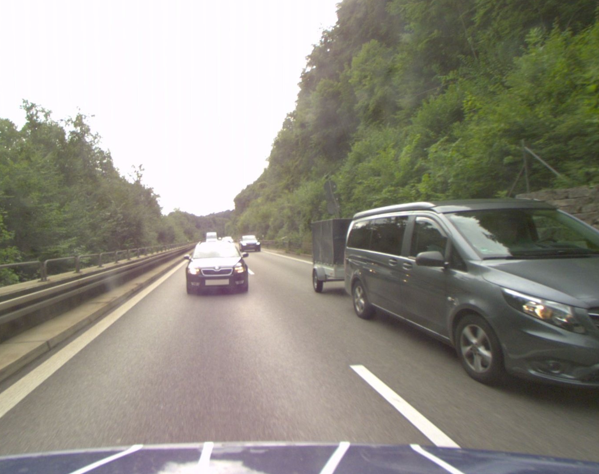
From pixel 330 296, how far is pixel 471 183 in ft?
25.7

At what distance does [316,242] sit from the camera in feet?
39.3

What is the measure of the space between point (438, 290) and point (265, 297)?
6082 millimetres

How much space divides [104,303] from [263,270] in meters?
10.3

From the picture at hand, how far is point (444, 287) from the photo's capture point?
5.83 meters

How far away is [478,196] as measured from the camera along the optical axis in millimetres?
13315

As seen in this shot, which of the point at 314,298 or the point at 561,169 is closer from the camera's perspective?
the point at 314,298

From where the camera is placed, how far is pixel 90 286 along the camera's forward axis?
8.88m

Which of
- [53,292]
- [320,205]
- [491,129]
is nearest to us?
[53,292]

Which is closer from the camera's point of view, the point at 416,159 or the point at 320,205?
the point at 416,159

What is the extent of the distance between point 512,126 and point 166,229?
5857cm

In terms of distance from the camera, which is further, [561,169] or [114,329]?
[561,169]

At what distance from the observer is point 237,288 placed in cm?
1292

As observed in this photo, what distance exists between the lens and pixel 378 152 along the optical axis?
22.7 metres

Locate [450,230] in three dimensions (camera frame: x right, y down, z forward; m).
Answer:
(2.44, -0.09, 7.63)

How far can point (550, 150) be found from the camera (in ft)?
43.3

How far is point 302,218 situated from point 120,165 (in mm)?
48627

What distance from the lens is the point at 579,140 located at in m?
12.2

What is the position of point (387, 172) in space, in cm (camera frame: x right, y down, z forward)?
(352, -276, 1876)

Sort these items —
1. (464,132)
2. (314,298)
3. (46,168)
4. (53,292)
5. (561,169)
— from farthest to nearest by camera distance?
(46,168)
(464,132)
(561,169)
(314,298)
(53,292)

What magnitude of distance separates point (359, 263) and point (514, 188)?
7.40 meters

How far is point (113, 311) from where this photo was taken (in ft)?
28.8

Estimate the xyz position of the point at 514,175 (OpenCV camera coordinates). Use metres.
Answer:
(5.89, -1.76, 13.30)
